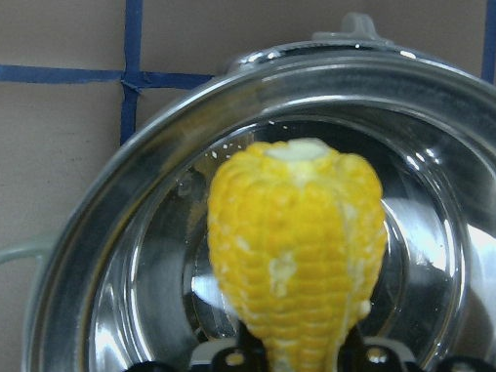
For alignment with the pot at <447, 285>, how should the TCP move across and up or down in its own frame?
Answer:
right 3.7 inches / down 0.9 inches
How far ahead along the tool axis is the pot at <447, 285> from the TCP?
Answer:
3.5 inches
